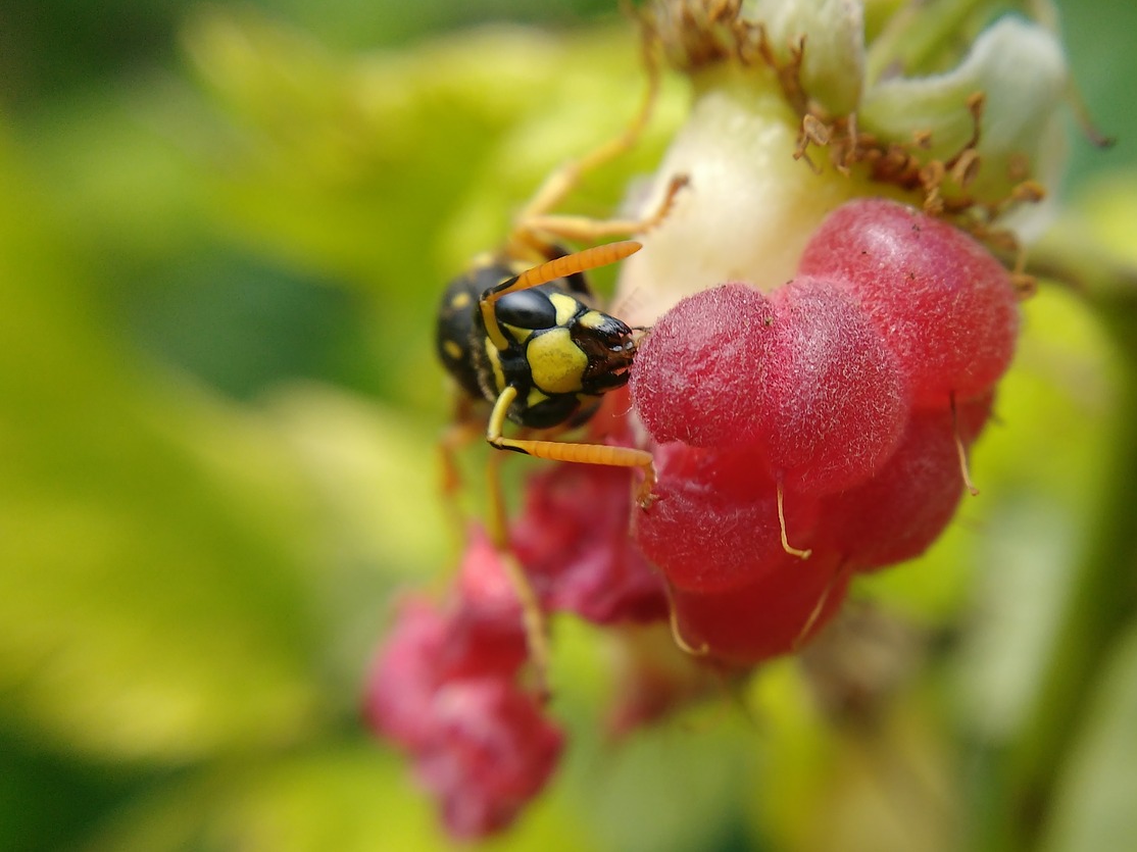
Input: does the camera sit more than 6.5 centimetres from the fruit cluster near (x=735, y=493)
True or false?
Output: false
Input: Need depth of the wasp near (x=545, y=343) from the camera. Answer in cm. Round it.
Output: 4 centimetres
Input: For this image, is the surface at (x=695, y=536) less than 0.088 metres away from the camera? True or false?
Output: true
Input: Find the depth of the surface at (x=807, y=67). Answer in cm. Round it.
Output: 4 centimetres
